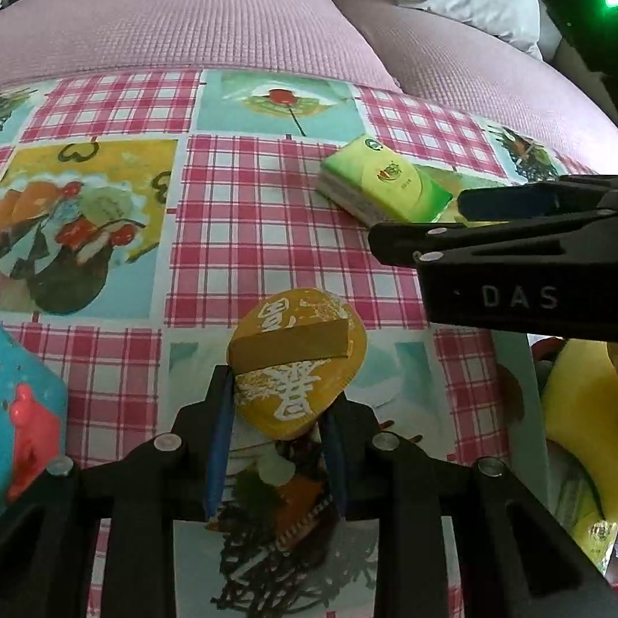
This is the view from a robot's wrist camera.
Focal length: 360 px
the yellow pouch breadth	4.8 centimeters
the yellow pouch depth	10.1 centimeters
